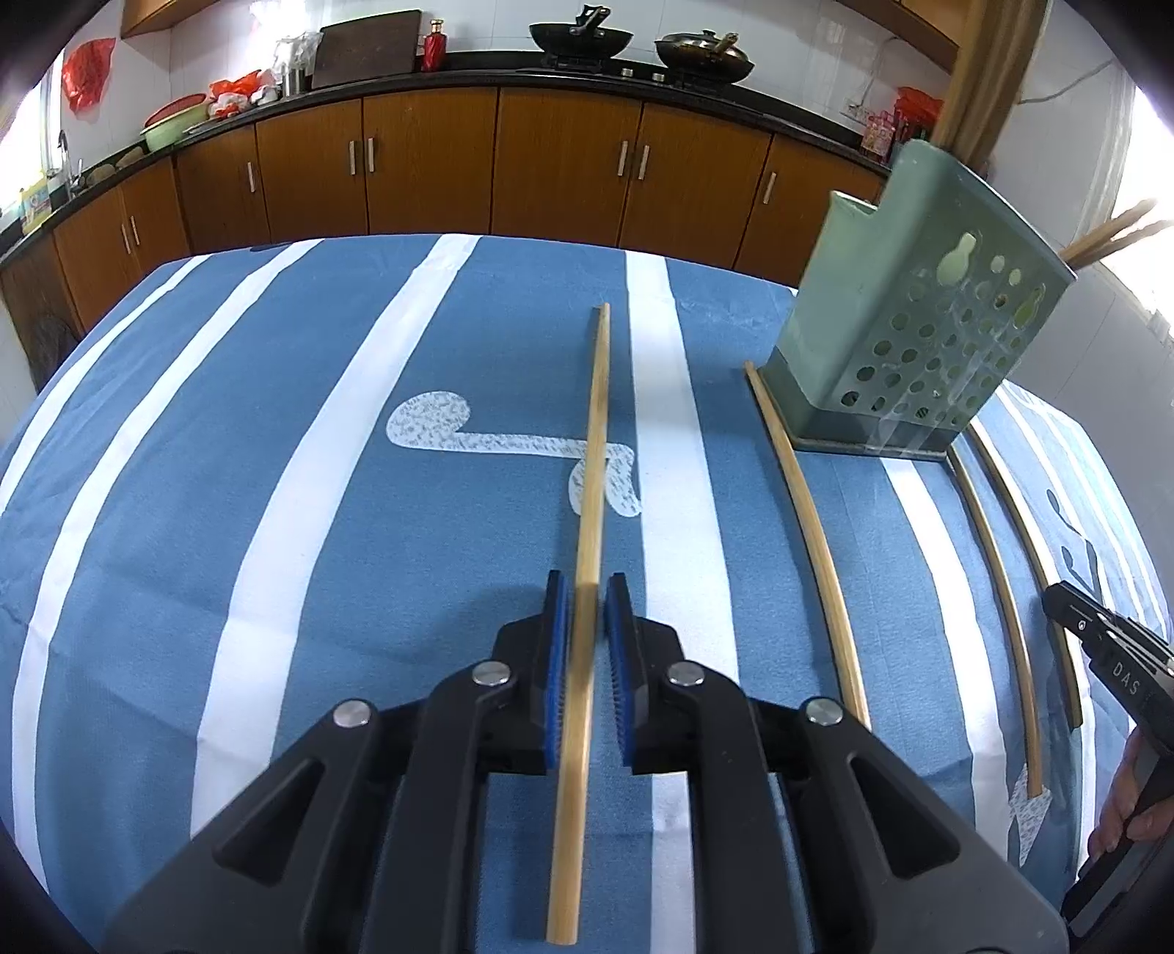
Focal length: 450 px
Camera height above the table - 12.3 centimeters
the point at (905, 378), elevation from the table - 4.7 centimeters
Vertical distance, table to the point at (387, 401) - 0.0 centimeters
